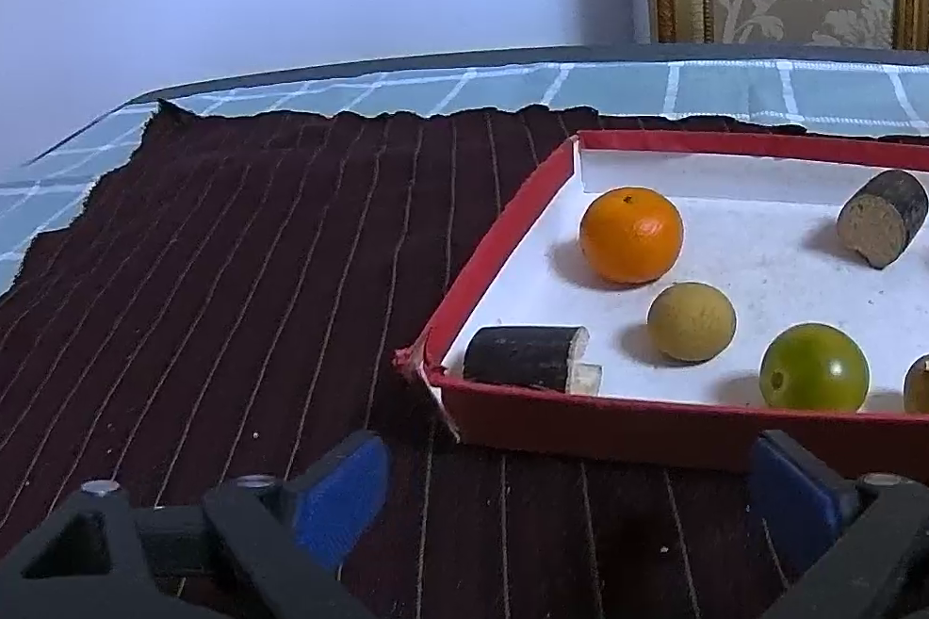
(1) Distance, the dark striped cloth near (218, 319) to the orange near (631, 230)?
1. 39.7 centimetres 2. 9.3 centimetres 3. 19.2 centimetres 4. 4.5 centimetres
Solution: 3.
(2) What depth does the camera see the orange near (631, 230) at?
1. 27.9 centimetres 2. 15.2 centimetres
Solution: 1.
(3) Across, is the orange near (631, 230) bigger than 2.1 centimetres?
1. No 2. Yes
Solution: 2.
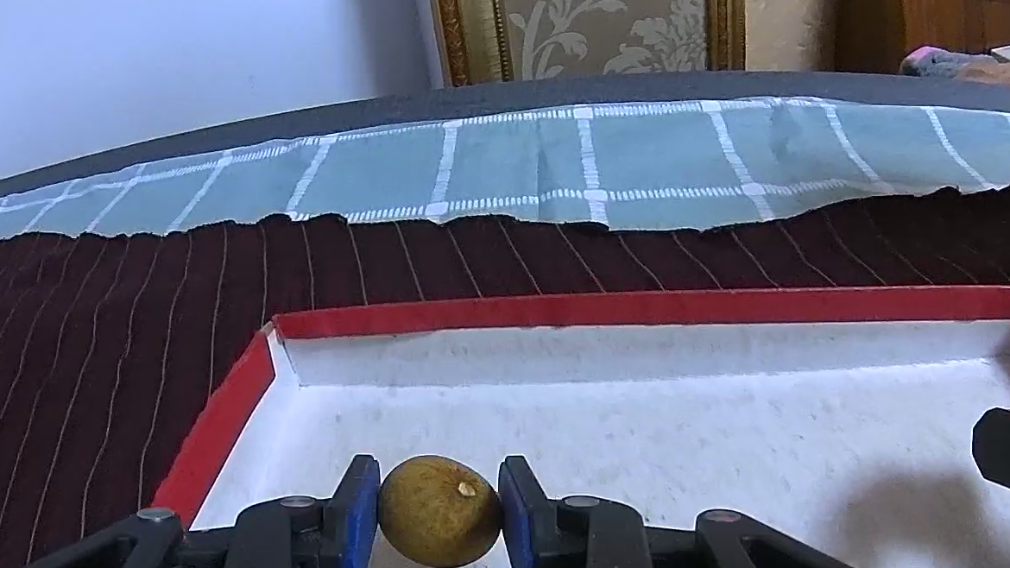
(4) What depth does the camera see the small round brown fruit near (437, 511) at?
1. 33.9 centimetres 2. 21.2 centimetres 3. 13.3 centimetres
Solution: 3.
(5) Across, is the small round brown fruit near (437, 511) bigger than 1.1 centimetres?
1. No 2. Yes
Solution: 2.
